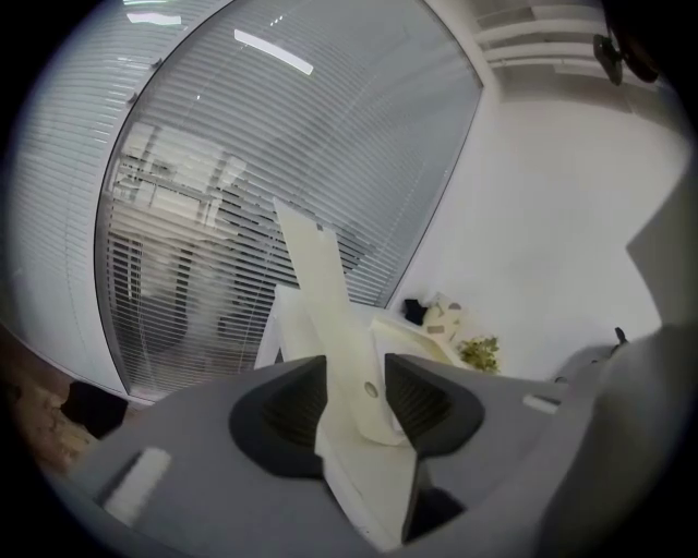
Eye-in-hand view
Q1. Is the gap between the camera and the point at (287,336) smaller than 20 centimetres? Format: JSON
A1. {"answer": false}

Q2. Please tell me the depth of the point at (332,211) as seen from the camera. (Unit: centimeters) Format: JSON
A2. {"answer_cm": 49.3}

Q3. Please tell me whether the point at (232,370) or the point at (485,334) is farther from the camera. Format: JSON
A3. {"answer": "point at (485,334)"}

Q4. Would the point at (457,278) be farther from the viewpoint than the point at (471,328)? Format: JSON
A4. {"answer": true}

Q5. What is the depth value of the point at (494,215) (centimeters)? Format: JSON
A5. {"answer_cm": 68.9}

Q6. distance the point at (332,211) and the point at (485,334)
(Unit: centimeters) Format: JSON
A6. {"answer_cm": 82.7}

